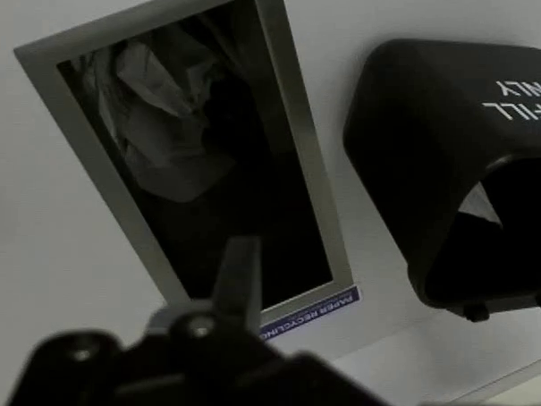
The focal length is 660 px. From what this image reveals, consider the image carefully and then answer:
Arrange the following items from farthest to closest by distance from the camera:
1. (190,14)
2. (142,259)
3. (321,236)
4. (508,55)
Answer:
(321,236) > (142,259) > (508,55) > (190,14)

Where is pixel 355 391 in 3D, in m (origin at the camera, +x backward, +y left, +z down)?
(-0.091, -0.012, 0.026)

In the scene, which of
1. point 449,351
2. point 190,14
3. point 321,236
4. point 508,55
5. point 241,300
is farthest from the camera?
point 449,351

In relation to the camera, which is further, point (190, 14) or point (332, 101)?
point (332, 101)

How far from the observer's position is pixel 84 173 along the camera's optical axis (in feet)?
1.521

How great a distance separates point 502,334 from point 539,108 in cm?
39.3

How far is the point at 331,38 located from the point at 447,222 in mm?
163

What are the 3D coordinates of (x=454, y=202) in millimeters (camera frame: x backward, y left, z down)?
(-358, -102, 0)

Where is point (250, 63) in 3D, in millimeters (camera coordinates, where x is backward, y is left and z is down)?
(-455, 13, -97)

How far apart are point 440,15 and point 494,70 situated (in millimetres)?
62

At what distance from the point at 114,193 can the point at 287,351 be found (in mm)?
301

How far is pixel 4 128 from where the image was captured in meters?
0.423

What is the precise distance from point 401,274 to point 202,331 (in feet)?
1.890

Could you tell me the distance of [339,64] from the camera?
469 mm

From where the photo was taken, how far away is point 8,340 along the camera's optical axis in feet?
1.806

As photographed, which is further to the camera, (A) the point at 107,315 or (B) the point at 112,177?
(A) the point at 107,315

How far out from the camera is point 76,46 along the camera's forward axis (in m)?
0.401

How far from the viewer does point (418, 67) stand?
0.424 metres

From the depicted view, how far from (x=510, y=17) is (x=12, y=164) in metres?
0.374

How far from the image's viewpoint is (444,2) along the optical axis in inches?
18.12

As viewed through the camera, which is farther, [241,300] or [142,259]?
[142,259]

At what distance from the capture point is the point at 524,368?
68.5 cm

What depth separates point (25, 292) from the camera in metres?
0.521
